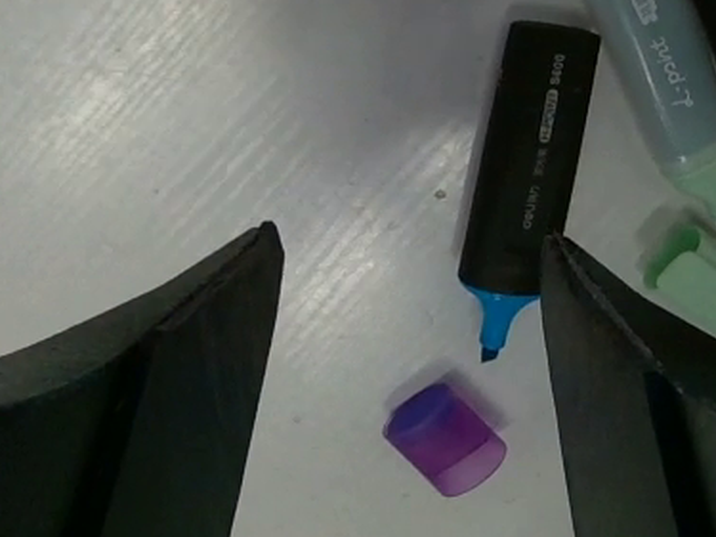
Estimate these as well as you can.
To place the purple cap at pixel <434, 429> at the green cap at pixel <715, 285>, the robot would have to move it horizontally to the right in the image.
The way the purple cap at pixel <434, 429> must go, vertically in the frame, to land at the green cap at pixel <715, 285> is up.
